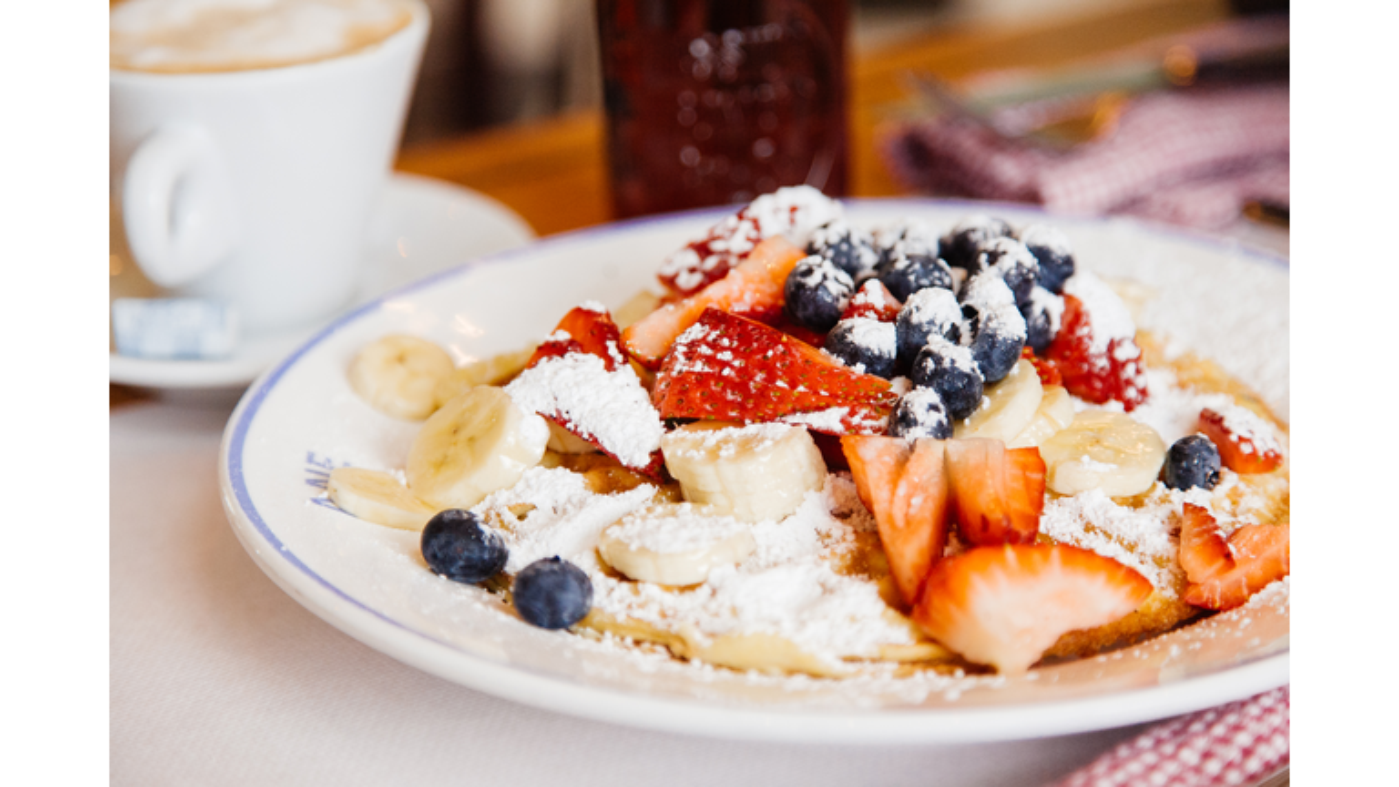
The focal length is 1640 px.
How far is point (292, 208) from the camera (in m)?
0.478
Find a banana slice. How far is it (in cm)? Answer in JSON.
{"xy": [744, 467], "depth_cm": 33.2}
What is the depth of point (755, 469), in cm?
33.2
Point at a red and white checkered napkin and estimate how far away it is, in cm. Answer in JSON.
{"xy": [1119, 166], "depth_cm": 55.5}
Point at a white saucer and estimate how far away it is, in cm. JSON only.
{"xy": [388, 265], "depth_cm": 55.4}
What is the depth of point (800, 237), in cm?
39.6
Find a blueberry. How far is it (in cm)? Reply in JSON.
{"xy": [461, 547], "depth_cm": 32.4}
